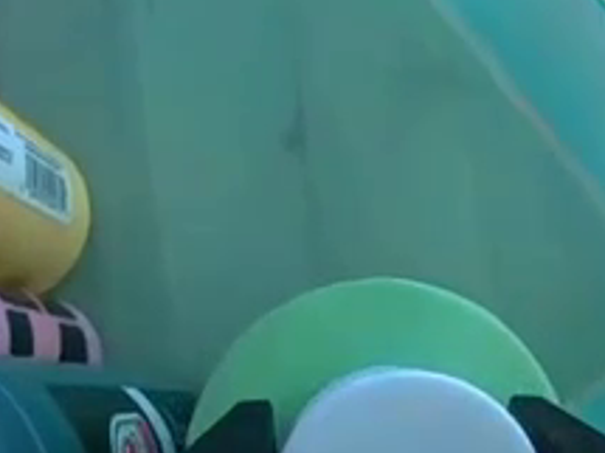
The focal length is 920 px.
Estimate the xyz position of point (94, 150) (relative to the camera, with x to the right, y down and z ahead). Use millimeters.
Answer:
(-59, -21, 266)

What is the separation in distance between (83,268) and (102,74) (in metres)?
0.057

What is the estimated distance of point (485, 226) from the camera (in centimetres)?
25.2

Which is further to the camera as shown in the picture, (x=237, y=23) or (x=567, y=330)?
(x=237, y=23)

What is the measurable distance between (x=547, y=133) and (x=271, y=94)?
7.8 centimetres

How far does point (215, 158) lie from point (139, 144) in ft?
0.074

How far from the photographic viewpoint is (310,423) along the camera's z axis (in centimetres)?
8.8

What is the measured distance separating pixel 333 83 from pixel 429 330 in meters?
0.161

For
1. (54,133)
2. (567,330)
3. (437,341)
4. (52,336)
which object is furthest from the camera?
(54,133)

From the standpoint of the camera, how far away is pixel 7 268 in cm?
22.6

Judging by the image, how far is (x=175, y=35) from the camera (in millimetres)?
270

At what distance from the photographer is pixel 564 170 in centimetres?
25.2

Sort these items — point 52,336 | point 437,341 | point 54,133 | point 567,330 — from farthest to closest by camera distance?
point 54,133
point 567,330
point 52,336
point 437,341

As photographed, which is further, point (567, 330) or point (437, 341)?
point (567, 330)

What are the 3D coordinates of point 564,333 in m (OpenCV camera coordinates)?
(0.071, 0.029, 0.245)

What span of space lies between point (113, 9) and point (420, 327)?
191mm

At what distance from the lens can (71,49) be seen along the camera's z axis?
0.893 feet

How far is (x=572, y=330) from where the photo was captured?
245 mm

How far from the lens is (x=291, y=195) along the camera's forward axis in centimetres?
25.8

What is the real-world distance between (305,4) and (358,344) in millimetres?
176

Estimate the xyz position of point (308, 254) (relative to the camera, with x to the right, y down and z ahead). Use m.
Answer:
(0.002, 0.008, 0.255)

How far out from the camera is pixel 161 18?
271mm

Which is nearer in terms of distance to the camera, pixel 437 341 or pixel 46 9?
pixel 437 341
